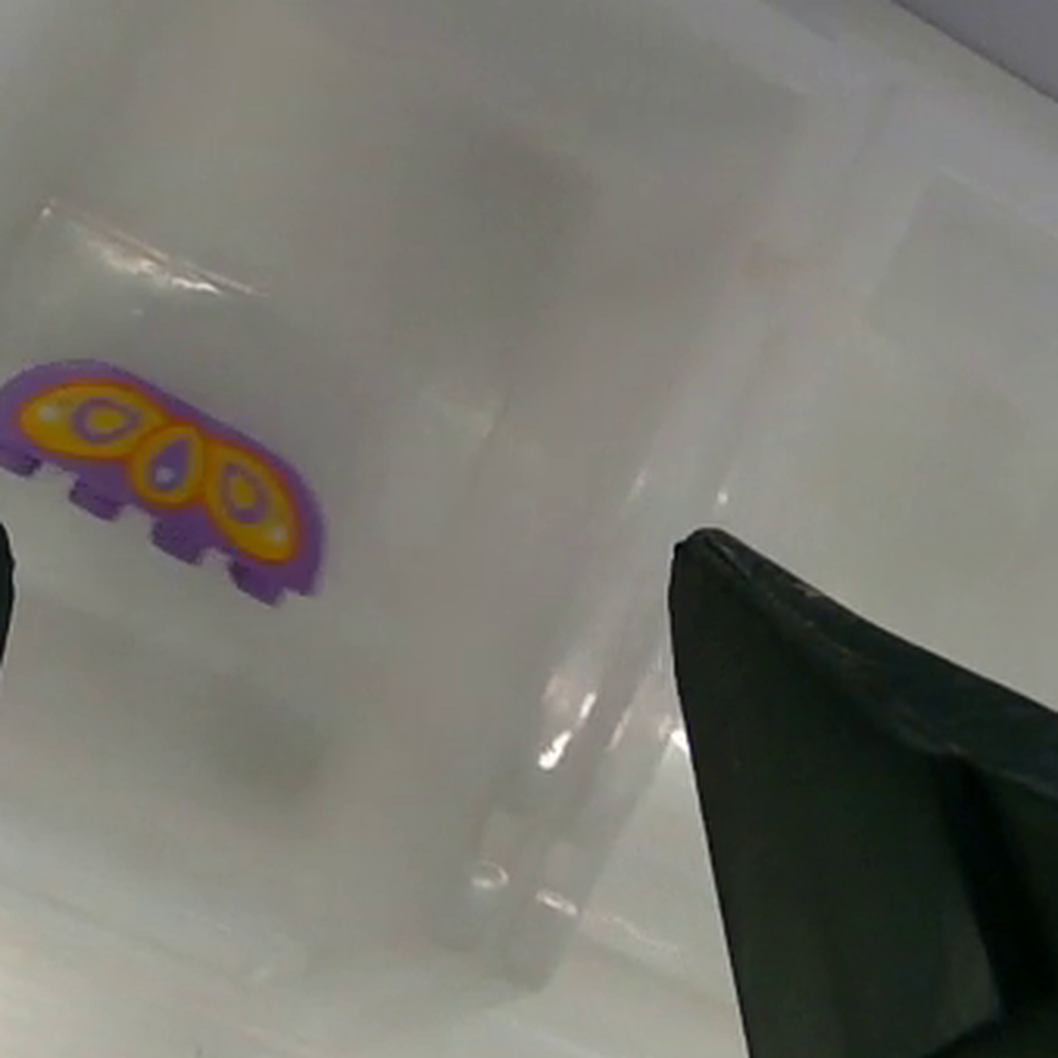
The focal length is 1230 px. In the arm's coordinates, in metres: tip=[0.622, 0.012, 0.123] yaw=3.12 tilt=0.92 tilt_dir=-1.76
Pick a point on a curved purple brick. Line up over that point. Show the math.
Curved purple brick: at (182, 535)
Where the gripper would land: (265, 524)
Offset right in the image ≈ -0.014 m
Offset up in the image ≈ -0.001 m
Image right, in the arm's axes = (cos(yaw), sin(yaw)) = (cos(3.12), sin(3.12)) = (-1.000, 0.022)
Image up, in the arm's axes = (-sin(yaw), cos(yaw)) = (-0.022, -1.000)
Move = offset right * image right + offset up * image up = -0.014 * (-1.000, 0.022) + (-0.001) * (-0.022, -1.000) = (0.014, 0.001) m
New position = tip + move = (0.622, 0.012) + (0.014, 0.001) = (0.636, 0.013) m
Length of the move = sqrt(0.014^2 + 0.001^2) = 0.014 m
Lined up before moving (within 0.02 m)? 0.014 < 0.02, so yes
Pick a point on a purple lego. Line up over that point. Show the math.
Purple lego: at (132, 444)
Where the gripper would land: (265, 524)
Offset right in the image ≈ -0.022 m
Offset up in the image ≈ 0.014 m
Image right, in the arm's axes = (cos(yaw), sin(yaw)) = (cos(3.12), sin(3.12)) = (-1.000, 0.022)
Image up, in the arm's axes = (-sin(yaw), cos(yaw)) = (-0.022, -1.000)
Move = offset right * image right + offset up * image up = -0.022 * (-1.000, 0.022) + 0.014 * (-0.022, -1.000) = (0.022, -0.014) m
New position = tip + move = (0.622, 0.012) + (0.022, -0.014) = (0.644, -0.002) m
Length of the move = sqrt(0.022^2 + (-0.014)^2) = 0.026 m
Lined up before moving (within 0.02 m)? 0.026 >= 0.02, so no
